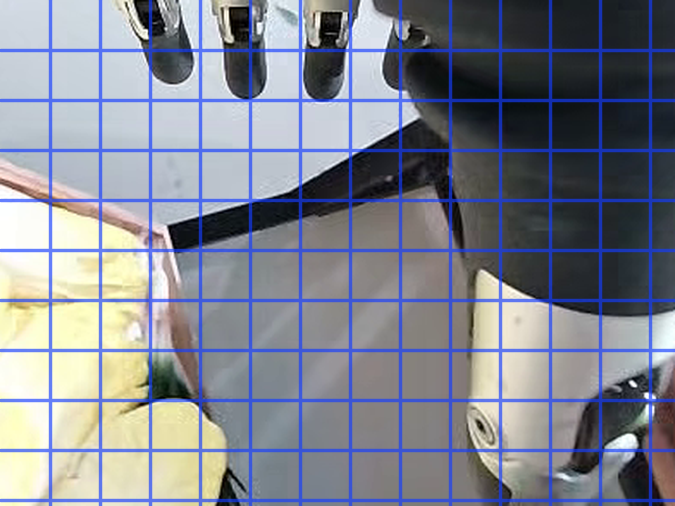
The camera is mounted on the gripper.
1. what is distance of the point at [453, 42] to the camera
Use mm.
about 62 mm
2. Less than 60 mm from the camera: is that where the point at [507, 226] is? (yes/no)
no
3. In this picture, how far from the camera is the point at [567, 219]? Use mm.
about 68 mm
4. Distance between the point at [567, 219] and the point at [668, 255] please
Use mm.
about 13 mm
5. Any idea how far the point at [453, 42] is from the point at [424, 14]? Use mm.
about 5 mm
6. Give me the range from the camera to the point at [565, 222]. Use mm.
about 69 mm
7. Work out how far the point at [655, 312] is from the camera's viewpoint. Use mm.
about 75 mm
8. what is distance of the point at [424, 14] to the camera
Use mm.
about 63 mm
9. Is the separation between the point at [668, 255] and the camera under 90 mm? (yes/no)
yes
